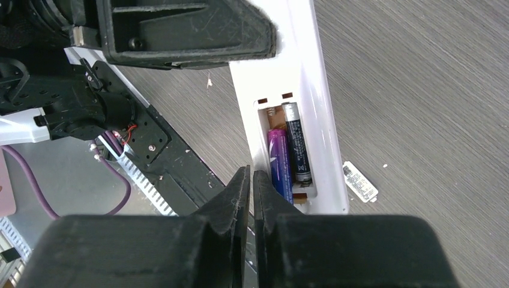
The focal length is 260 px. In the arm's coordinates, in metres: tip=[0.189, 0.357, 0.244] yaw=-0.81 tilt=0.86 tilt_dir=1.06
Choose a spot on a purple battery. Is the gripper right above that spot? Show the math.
Purple battery: at (279, 161)
Where the gripper would land: (306, 146)
Offset right in the image ≈ 0.019 m, after correcting for the viewing angle (in raw pixels, the point is left of the landing spot)
Offset up in the image ≈ 0.010 m, after correcting for the viewing angle (in raw pixels, the point is below the landing spot)
Image right, in the arm's axes = (cos(yaw), sin(yaw)) = (cos(-0.81), sin(-0.81)) = (0.689, -0.724)
Image up, in the arm's axes = (-sin(yaw), cos(yaw)) = (0.724, 0.689)
Move = offset right × image right + offset up × image up = 0.019 × (0.689, -0.724) + 0.010 × (0.724, 0.689) = (0.020, -0.007) m
Goal = tip + move = (0.189, 0.357) + (0.020, -0.007) = (0.209, 0.350) m
Length of the move = √(0.020² + (-0.007)²) = 0.021 m
Lined up (within 0.02 m)? 0.021 ≥ 0.02, so no
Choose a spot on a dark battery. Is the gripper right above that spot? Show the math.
Dark battery: at (297, 147)
Where the gripper would land: (306, 146)
Offset right in the image ≈ 0.028 m, after correcting for the viewing angle (in raw pixels, the point is left of the landing spot)
Offset up in the image ≈ 0.016 m
Image right, in the arm's axes = (cos(yaw), sin(yaw)) = (cos(-0.81), sin(-0.81)) = (0.689, -0.724)
Image up, in the arm's axes = (-sin(yaw), cos(yaw)) = (0.724, 0.689)
Move = offset right × image right + offset up × image up = 0.028 × (0.689, -0.724) + 0.016 × (0.724, 0.689) = (0.031, -0.009) m
Goal = tip + move = (0.189, 0.357) + (0.031, -0.009) = (0.220, 0.348) m
Length of the move = √(0.031² + (-0.009)²) = 0.032 m
Lined up (within 0.02 m)? 0.032 ≥ 0.02, so no
